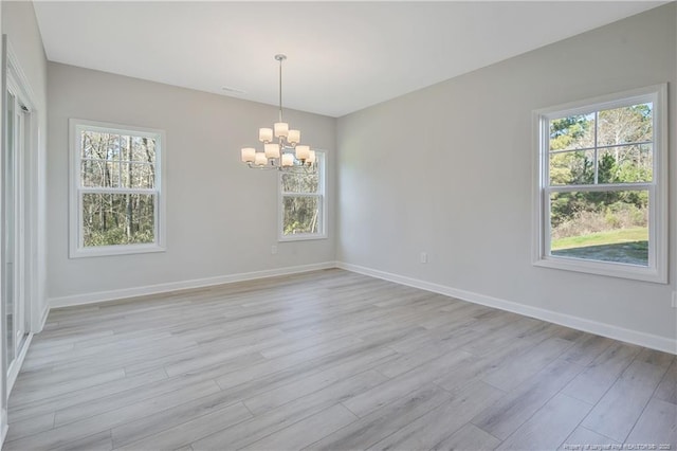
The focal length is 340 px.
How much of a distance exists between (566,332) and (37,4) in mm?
5392

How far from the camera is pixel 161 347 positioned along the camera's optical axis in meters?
2.82

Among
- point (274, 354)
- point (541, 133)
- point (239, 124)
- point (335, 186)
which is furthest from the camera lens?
point (335, 186)

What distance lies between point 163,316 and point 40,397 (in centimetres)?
153

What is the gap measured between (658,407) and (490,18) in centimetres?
307

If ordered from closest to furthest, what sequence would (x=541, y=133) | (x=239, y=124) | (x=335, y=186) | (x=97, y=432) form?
(x=97, y=432), (x=541, y=133), (x=239, y=124), (x=335, y=186)

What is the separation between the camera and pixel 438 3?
275cm

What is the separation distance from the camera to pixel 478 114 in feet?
13.3

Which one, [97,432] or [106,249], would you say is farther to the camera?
[106,249]

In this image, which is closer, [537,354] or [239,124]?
[537,354]

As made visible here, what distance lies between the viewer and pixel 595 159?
3219 mm

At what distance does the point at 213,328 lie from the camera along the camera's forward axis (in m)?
3.25

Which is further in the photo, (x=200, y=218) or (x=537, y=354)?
(x=200, y=218)

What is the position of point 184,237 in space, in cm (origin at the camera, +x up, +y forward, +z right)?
(-17, 473, -214)

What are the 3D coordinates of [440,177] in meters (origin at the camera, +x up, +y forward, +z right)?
(0.64, 4.50, 1.35)

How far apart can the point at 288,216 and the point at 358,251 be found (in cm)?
135

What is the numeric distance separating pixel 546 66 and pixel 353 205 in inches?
133

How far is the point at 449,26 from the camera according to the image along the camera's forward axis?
10.1 ft

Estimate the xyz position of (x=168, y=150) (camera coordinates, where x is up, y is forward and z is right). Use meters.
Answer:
(1.00, 4.55, -2.27)

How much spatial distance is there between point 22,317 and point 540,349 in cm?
435

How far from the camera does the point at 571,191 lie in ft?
11.0

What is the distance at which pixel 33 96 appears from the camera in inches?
113

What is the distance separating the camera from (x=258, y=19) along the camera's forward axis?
117 inches
